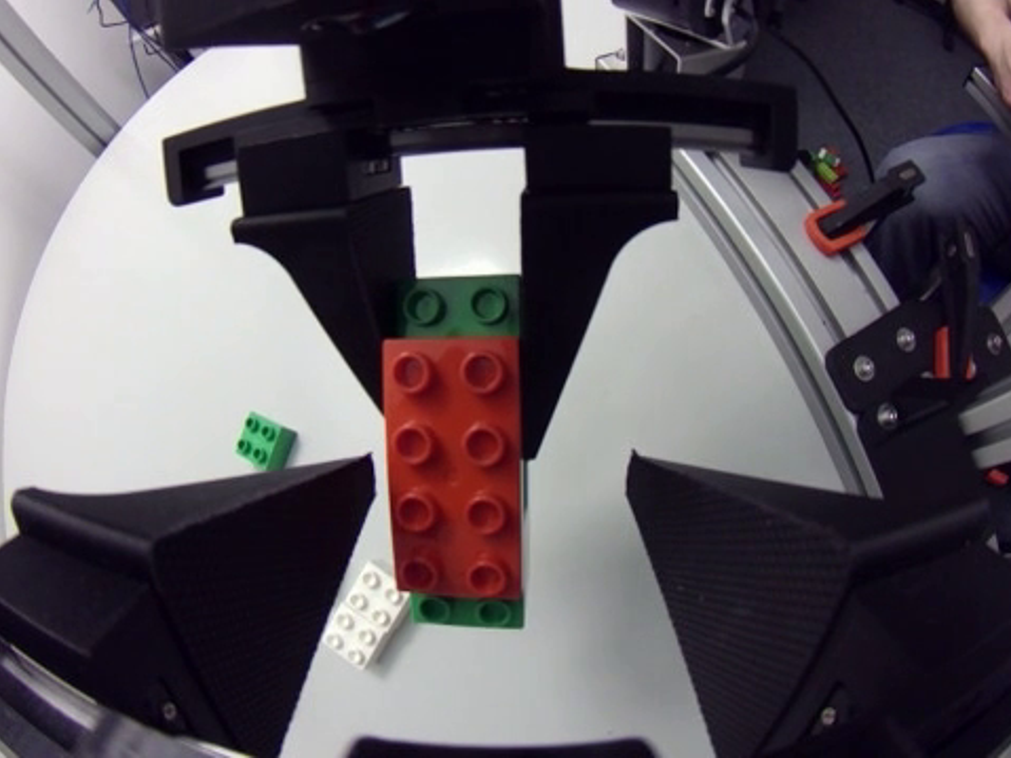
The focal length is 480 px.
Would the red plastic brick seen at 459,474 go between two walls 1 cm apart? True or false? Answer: false
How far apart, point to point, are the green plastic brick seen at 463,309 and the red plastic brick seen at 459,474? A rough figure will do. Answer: about 4 cm
